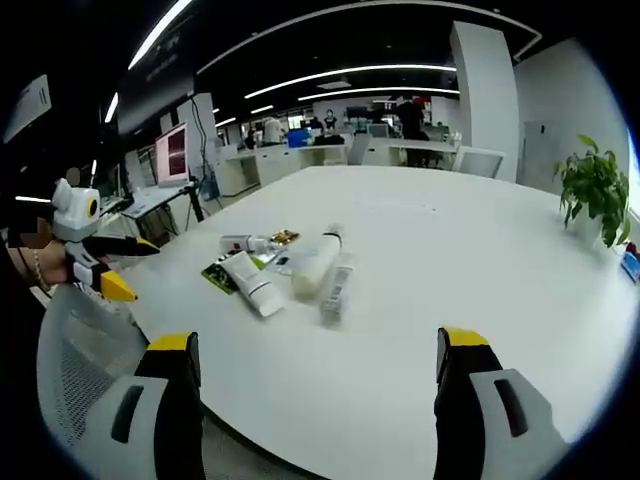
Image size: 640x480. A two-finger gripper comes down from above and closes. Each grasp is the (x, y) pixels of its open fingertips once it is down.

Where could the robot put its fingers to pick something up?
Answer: [[222, 278], [261, 266]]

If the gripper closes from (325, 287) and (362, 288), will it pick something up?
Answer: Yes

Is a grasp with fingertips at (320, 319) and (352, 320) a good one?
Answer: No

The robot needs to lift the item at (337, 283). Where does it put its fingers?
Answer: [[329, 285], [358, 289]]

